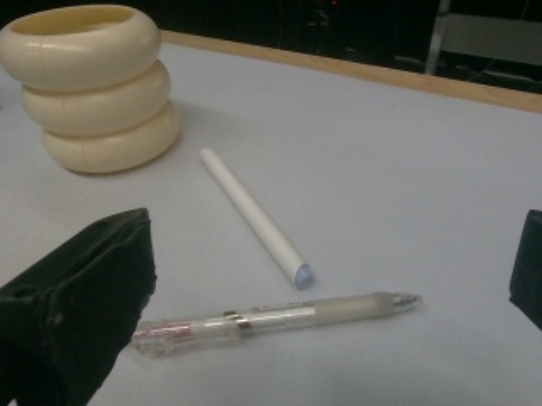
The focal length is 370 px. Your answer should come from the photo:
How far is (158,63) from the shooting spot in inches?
10.86

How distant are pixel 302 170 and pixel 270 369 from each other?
153mm

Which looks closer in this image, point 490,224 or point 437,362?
point 437,362

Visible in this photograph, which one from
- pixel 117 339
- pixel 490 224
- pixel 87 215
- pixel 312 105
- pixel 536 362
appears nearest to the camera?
pixel 117 339

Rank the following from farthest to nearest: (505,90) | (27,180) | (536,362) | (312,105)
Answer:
(505,90)
(312,105)
(27,180)
(536,362)

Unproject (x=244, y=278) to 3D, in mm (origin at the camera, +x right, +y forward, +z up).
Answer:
(-14, 204, -41)

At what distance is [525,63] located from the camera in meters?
1.36

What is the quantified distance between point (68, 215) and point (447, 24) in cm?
163.9

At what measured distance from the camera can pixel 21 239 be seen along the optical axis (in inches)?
9.41

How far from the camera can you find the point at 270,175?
27.5cm

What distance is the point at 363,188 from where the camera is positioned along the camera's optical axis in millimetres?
256

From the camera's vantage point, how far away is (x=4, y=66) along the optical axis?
0.24m

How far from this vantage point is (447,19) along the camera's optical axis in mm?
1432

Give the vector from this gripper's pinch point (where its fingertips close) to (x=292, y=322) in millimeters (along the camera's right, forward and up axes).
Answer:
(-6, 62, -50)

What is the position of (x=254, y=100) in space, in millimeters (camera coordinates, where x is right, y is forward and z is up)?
(-16, 372, 103)

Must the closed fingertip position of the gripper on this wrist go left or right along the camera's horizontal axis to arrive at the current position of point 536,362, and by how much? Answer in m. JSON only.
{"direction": "right", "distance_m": 0.102}

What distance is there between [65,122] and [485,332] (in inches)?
10.89

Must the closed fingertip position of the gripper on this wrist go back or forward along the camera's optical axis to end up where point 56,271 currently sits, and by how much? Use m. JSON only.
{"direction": "back", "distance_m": 0.049}

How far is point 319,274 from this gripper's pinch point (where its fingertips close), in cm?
9.7

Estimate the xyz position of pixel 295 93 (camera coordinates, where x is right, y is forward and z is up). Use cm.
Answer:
(2.6, 37.8, 11.3)

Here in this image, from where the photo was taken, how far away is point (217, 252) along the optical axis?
0.718 feet

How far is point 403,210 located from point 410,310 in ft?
0.25

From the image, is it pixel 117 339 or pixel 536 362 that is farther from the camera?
pixel 536 362

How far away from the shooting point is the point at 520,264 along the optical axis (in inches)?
3.04

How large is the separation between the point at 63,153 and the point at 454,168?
0.937 feet

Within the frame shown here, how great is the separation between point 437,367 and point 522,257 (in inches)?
4.07

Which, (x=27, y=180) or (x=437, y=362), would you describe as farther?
(x=27, y=180)
